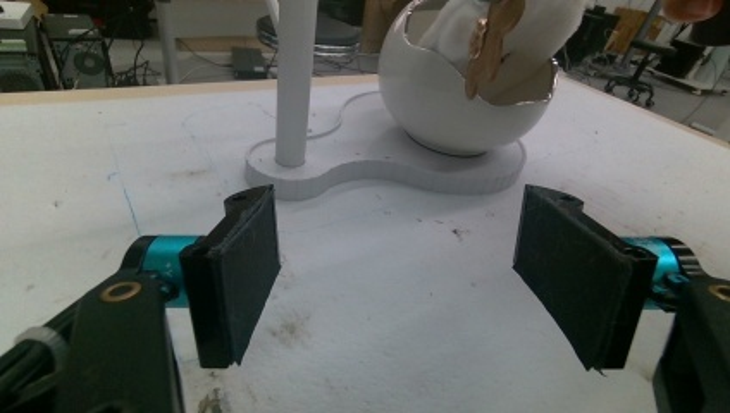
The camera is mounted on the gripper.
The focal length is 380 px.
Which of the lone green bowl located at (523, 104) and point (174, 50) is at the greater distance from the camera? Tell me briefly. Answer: I can't tell, because I don't see any lone green bowl.
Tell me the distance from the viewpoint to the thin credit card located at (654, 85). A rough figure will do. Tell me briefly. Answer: I can't see the thin credit card here.
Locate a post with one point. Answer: (293, 85)
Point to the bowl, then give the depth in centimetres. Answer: (465, 104), 25 centimeters
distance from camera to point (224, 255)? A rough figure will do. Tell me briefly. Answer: From the lens, point (224, 255) is about 7 centimeters away.
